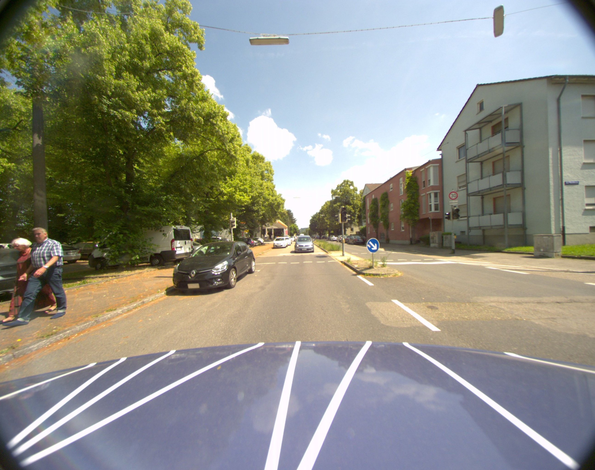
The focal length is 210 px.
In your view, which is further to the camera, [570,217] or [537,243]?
[570,217]

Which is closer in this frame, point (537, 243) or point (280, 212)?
point (537, 243)

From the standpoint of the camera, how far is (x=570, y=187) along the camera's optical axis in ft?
41.0

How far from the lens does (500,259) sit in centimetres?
1186

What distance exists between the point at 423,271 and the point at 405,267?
4.28 ft

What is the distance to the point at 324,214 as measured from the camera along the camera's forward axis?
7429 centimetres

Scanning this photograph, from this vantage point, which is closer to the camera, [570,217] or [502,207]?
[570,217]

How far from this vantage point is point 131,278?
27.8 ft

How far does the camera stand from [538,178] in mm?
13112

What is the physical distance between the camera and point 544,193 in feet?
42.0

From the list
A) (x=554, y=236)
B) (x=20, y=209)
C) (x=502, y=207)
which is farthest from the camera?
(x=20, y=209)

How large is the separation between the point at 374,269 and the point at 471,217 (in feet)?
51.4

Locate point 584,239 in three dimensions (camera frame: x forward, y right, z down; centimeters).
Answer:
(1256, 1718, 13)

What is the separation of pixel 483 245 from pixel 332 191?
147 ft

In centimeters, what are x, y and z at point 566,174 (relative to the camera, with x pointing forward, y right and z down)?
(1252, 1606, -379)

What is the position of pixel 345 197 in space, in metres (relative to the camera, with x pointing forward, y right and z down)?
(55.07, 12.39, -10.43)

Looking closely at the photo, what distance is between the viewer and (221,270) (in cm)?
614

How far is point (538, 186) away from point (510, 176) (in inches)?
59.6

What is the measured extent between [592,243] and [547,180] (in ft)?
15.0

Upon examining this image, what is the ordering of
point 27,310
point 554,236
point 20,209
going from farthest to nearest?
point 20,209, point 554,236, point 27,310

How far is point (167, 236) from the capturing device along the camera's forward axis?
10904mm

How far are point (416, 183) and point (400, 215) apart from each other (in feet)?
14.6

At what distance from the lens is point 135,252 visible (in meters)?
9.54
